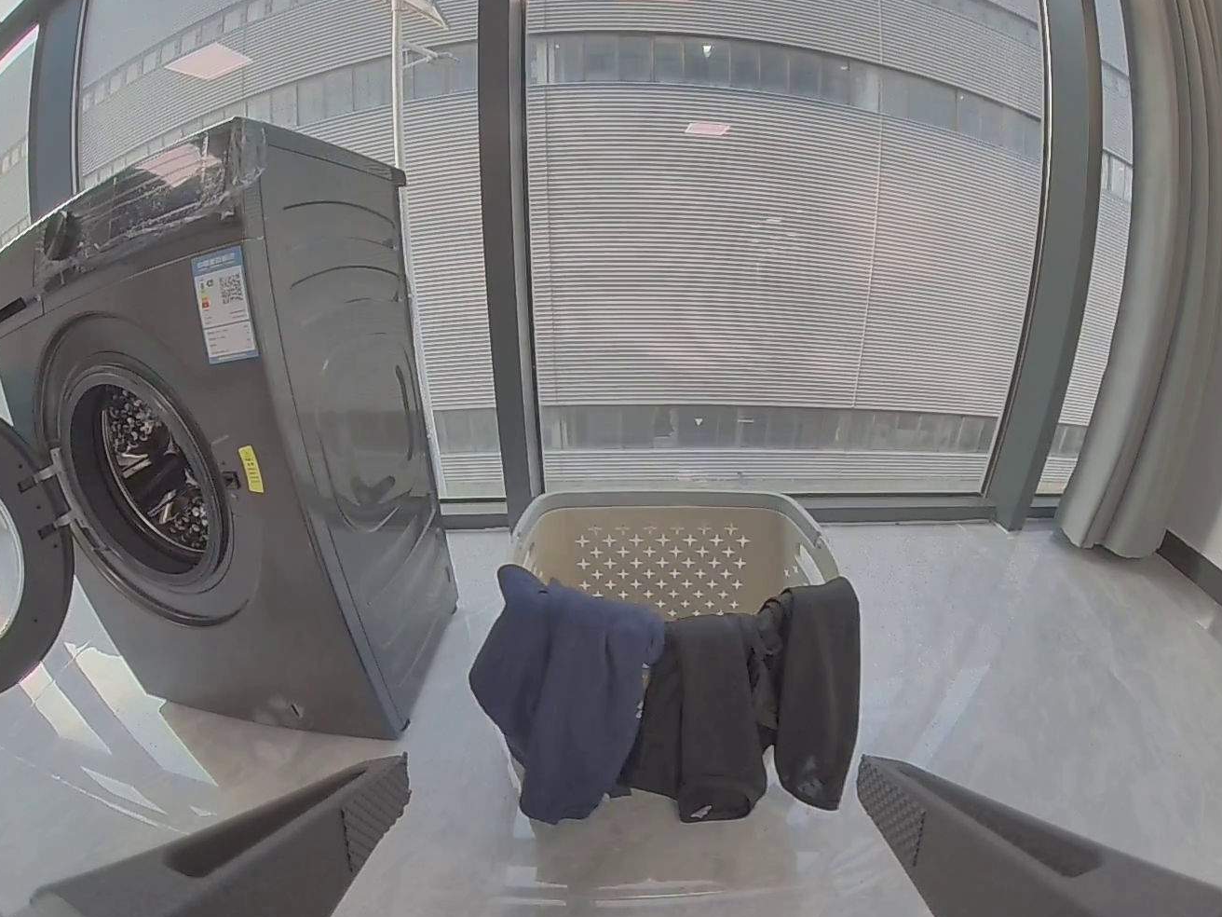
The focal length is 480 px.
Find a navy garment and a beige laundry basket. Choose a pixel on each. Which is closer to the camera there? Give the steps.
Navy garment: pixel (563, 689), depth ≈ 47.3 cm
Beige laundry basket: pixel (675, 552), depth ≈ 73.0 cm
Depths: 47.3 < 73.0
Closer: navy garment
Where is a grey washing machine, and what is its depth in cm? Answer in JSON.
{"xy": [264, 420], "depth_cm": 42.9}
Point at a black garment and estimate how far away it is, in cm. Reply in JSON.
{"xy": [753, 689], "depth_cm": 48.2}
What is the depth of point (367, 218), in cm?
55.9
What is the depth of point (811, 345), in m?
1.184
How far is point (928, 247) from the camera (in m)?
1.046
